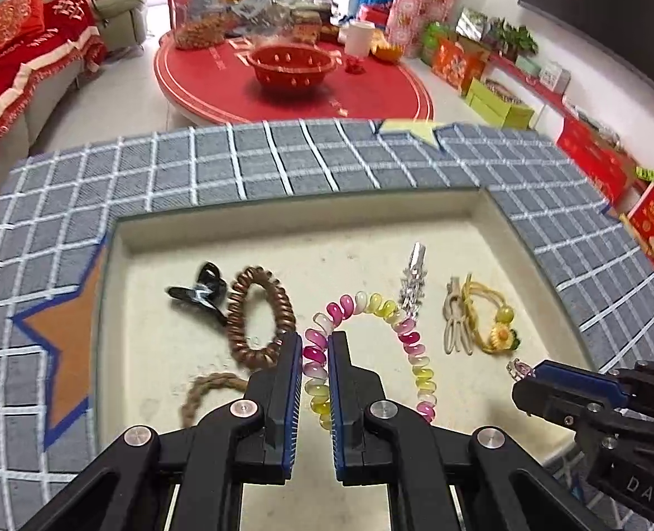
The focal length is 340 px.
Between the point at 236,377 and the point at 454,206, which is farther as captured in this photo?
the point at 454,206

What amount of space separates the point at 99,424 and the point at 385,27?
9.052 feet

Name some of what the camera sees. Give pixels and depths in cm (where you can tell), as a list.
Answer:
- tray (290, 207): 23.0 cm
- spiral band (371, 319)

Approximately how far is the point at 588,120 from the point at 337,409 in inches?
76.96

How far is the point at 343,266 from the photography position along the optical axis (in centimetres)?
23.5

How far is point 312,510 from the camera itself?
141 millimetres

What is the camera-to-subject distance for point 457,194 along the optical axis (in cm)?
26.5

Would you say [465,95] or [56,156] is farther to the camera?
[465,95]

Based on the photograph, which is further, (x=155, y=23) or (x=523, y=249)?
(x=155, y=23)

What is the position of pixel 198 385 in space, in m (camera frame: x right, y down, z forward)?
(-0.068, 0.064, 0.166)

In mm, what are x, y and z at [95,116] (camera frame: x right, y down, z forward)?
(-1111, -711, 1266)

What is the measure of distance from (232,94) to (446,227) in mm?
543

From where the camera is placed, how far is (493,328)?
21.1 cm

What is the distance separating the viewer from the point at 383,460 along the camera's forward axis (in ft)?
0.225

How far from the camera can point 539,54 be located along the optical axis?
1.608 meters

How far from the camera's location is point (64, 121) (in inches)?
48.34

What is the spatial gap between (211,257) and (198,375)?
3.27 inches

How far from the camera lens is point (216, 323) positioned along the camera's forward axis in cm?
19.6
